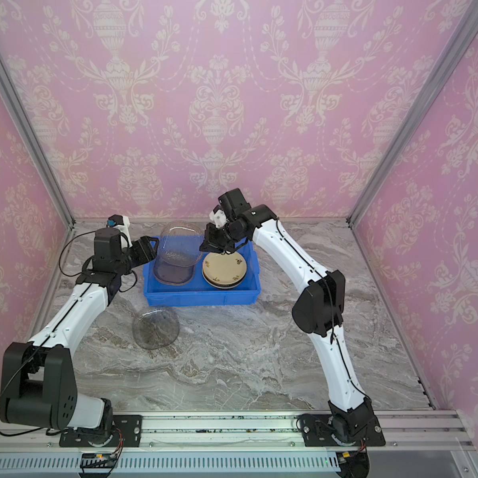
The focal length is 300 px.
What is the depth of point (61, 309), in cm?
53.3
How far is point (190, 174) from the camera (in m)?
1.101
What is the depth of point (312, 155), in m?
1.039
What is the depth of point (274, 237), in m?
0.660
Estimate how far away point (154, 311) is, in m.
0.971
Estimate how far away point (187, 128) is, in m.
0.961
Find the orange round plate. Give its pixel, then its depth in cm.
(210, 283), 100.2 cm
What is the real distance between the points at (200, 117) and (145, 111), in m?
0.172
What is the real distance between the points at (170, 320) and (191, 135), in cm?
61.0
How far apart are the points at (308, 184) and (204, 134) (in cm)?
45.0
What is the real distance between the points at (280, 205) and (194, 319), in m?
0.595
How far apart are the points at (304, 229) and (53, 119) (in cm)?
99.2
